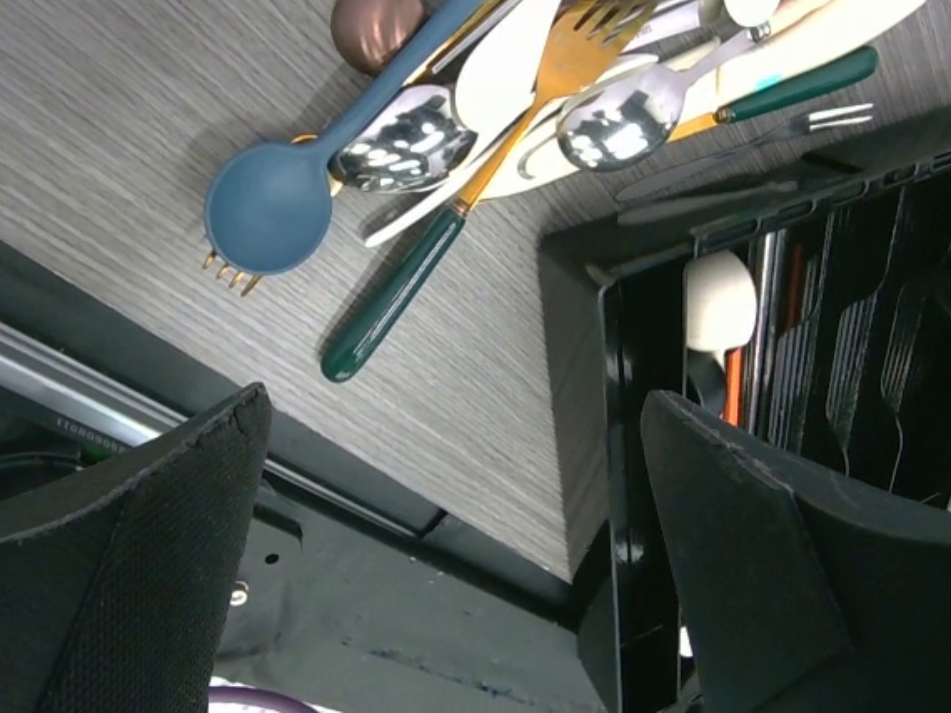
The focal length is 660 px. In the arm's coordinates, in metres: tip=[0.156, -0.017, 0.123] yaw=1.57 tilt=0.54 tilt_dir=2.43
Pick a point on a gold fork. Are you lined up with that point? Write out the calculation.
Gold fork: at (599, 24)
Going straight down, the gripper lands at: (352, 233)
Offset right in the image ≈ 0.092 m
Offset up in the image ≈ 0.071 m
Image right, in the arm's axes = (cos(yaw), sin(yaw)) = (cos(1.57), sin(1.57)) = (0.001, 1.000)
Image up, in the arm's axes = (-sin(yaw), cos(yaw)) = (-1.000, 0.001)
Move = offset right · image right + offset up · image up = 0.092 · (0.001, 1.000) + 0.071 · (-1.000, 0.001) = (-0.071, 0.092) m
New position = tip + move = (0.156, -0.017) + (-0.071, 0.092) = (0.085, 0.075) m
Length of the move = √((-0.071)² + 0.092²) = 0.116 m
Lined up (within 0.02 m)? 0.116 ≥ 0.02, so no
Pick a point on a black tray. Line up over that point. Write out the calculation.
Black tray: at (888, 354)
Going straight down, the gripper lands at: (352, 233)
Offset right in the image ≈ 0.308 m
Offset up in the image ≈ -0.112 m
Image right, in the arm's axes = (cos(yaw), sin(yaw)) = (cos(1.57), sin(1.57)) = (0.001, 1.000)
Image up, in the arm's axes = (-sin(yaw), cos(yaw)) = (-1.000, 0.001)
Move = offset right · image right + offset up · image up = 0.308 · (0.001, 1.000) + (-0.112) · (-1.000, 0.001) = (0.112, 0.308) m
New position = tip + move = (0.156, -0.017) + (0.112, 0.308) = (0.268, 0.291) m
Length of the move = √(0.112² + 0.308²) = 0.328 m
Lined up before the move (within 0.02 m)? 0.328 ≥ 0.02, so no
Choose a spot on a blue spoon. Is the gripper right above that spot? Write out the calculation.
Blue spoon: at (269, 196)
Going straight down, the gripper lands at: (352, 233)
Offset right in the image ≈ -0.028 m
Offset up in the image ≈ 0.023 m
Image right, in the arm's axes = (cos(yaw), sin(yaw)) = (cos(1.57), sin(1.57)) = (0.001, 1.000)
Image up, in the arm's axes = (-sin(yaw), cos(yaw)) = (-1.000, 0.001)
Move = offset right · image right + offset up · image up = -0.028 · (0.001, 1.000) + 0.023 · (-1.000, 0.001) = (-0.023, -0.028) m
New position = tip + move = (0.156, -0.017) + (-0.023, -0.028) = (0.133, -0.045) m
Length of the move = √((-0.023)² + (-0.028)²) = 0.036 m
Lined up (within 0.02 m)? 0.036 ≥ 0.02, so no
